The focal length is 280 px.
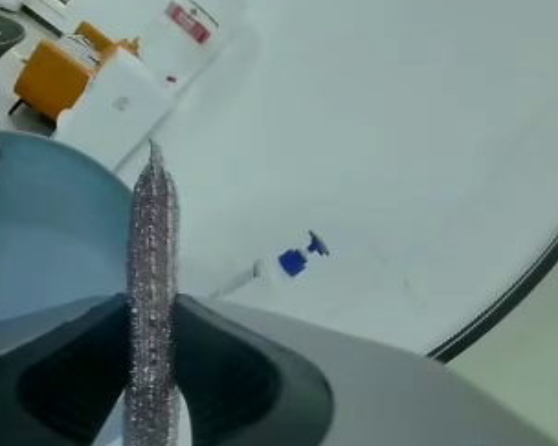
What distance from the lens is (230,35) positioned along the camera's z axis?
0.949 m

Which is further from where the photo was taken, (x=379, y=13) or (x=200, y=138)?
(x=200, y=138)

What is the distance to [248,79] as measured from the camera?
0.779 metres

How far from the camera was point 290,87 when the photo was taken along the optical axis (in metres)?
0.657

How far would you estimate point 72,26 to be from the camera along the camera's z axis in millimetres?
2075

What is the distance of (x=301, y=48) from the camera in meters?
0.695

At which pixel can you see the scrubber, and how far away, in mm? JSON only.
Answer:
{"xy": [155, 274], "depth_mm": 97}

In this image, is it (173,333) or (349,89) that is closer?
(173,333)

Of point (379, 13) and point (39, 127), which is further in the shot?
point (39, 127)

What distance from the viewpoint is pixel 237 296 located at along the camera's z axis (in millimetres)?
353

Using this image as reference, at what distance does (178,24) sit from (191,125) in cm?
38.3

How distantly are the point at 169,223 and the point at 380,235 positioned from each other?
372 mm

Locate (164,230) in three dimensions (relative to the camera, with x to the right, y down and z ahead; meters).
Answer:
(-0.042, 0.004, 0.099)

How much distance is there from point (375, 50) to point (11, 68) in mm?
2317

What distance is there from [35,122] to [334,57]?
175.6 centimetres

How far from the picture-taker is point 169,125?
933 millimetres

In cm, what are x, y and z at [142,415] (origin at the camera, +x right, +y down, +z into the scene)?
(-4.2, 7.5, 9.0)

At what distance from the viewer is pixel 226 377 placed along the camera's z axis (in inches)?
3.20
